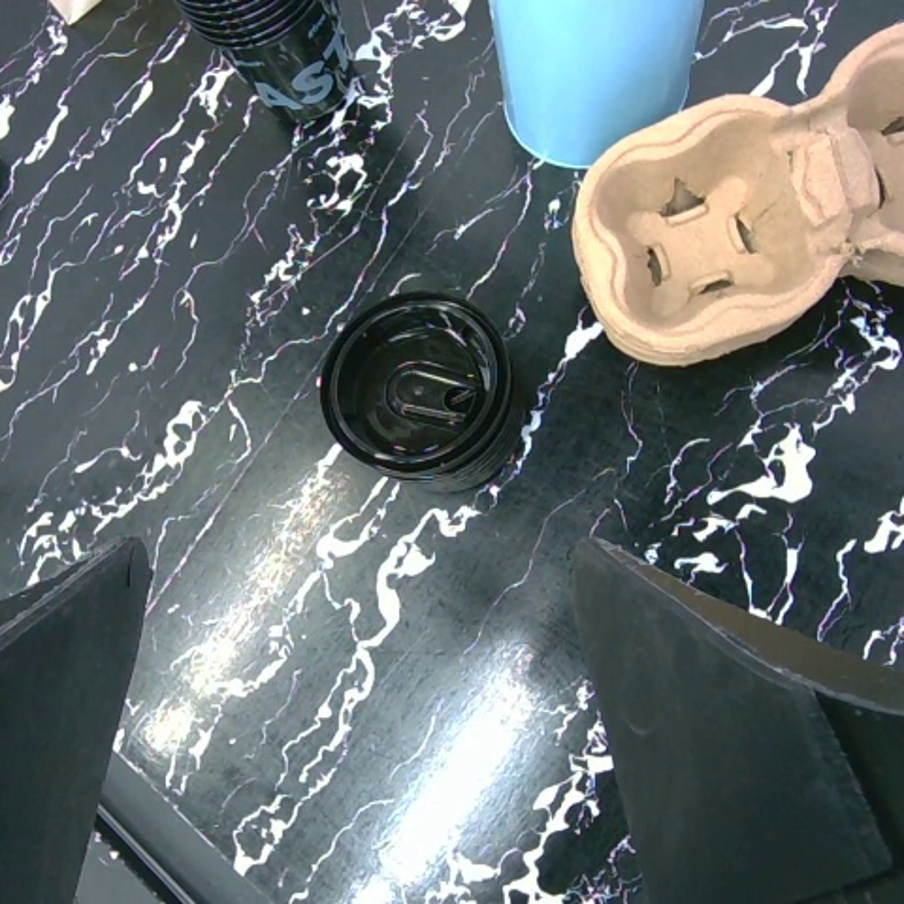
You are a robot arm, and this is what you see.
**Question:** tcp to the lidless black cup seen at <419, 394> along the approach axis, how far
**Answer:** 0.172 m.

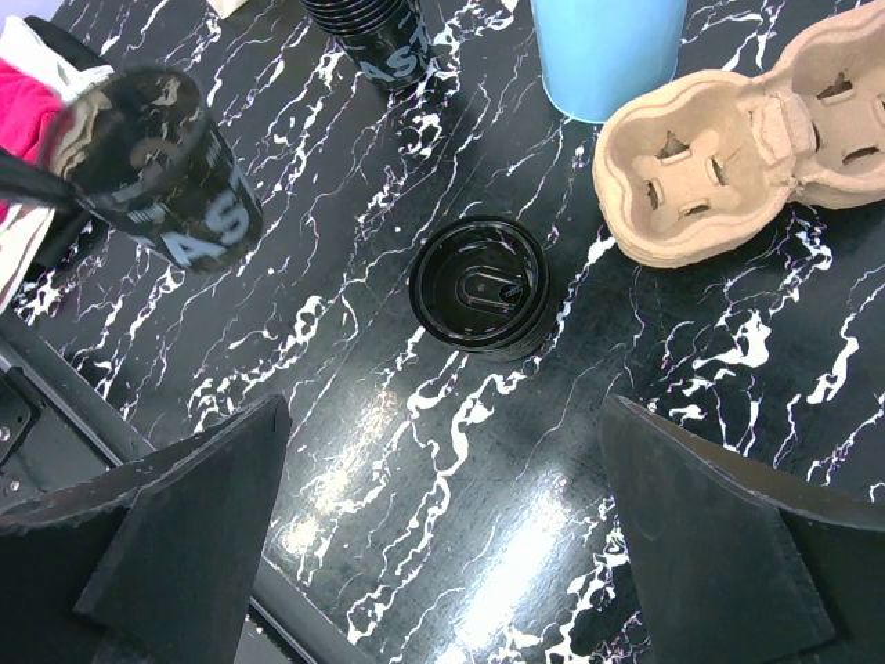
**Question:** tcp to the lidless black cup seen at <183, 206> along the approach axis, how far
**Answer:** 0.138 m.

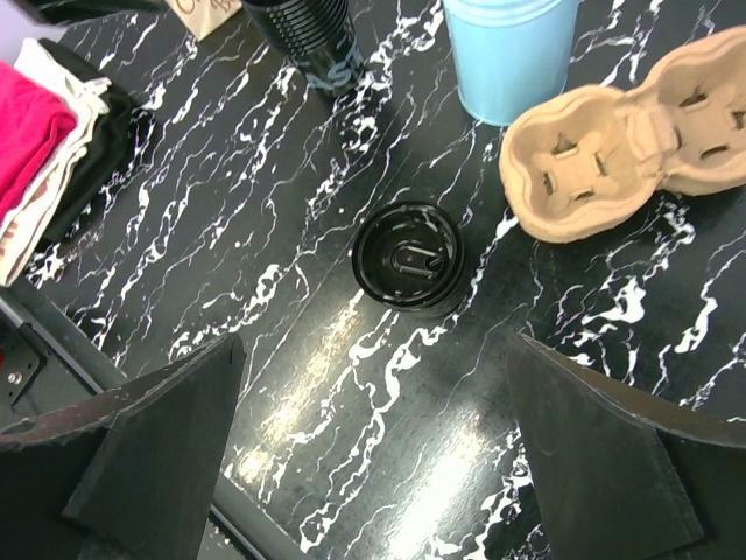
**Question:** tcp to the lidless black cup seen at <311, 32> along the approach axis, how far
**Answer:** 0.348 m.

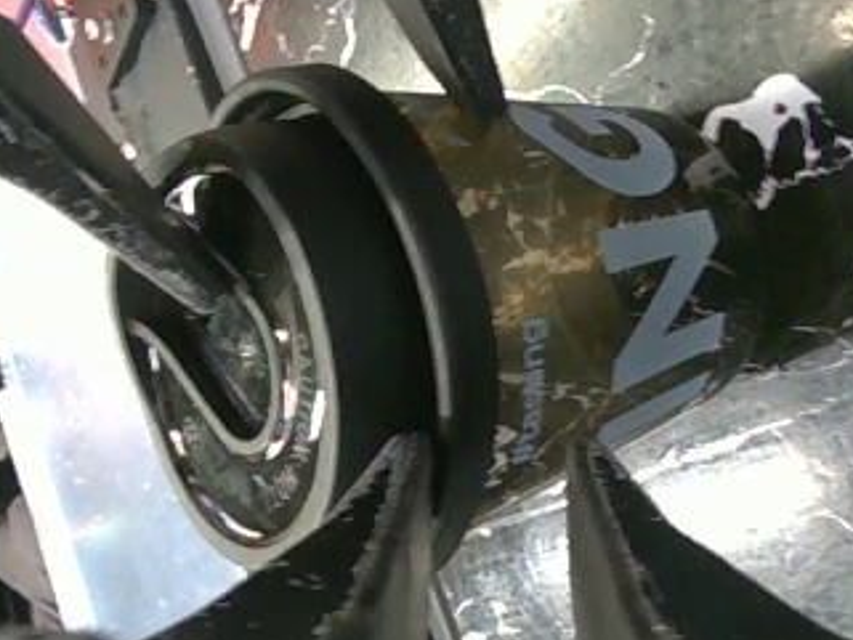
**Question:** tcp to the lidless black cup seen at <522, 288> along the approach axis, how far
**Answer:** 0.022 m.

